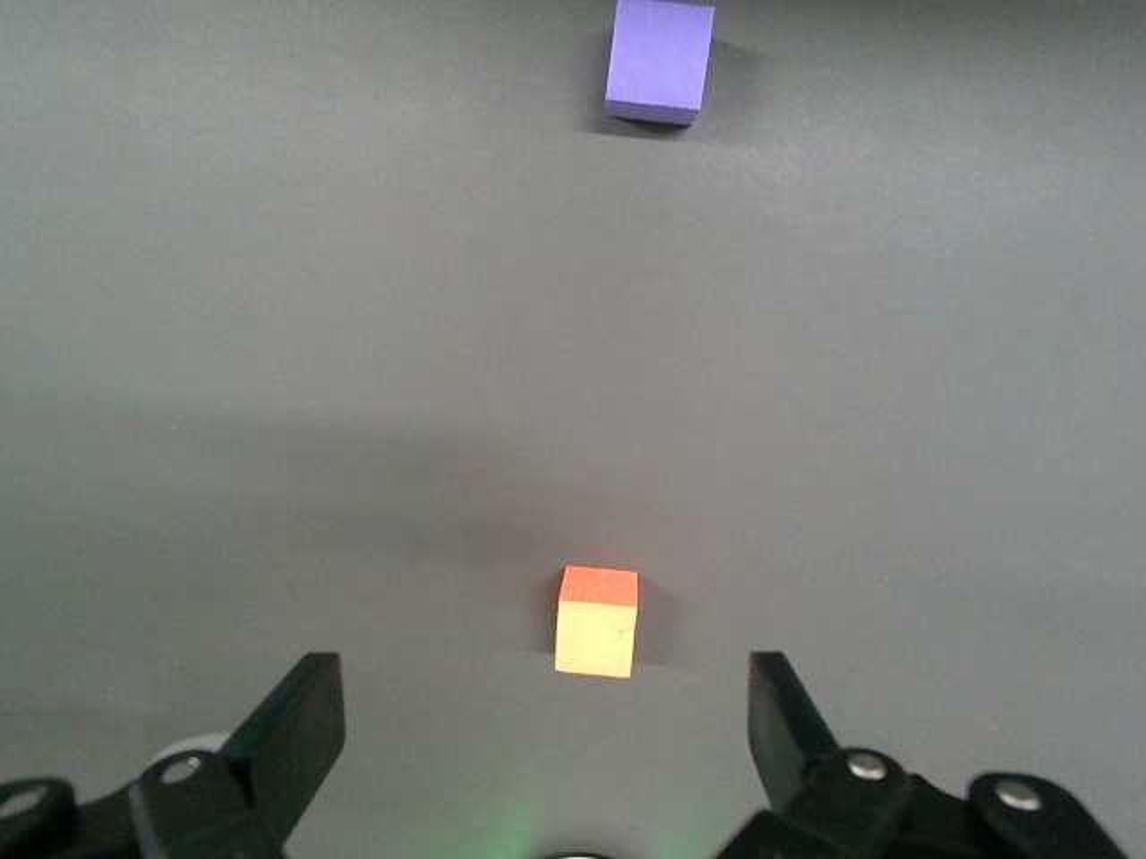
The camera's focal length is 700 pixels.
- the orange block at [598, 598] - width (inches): 2.3
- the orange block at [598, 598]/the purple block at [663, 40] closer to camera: purple block
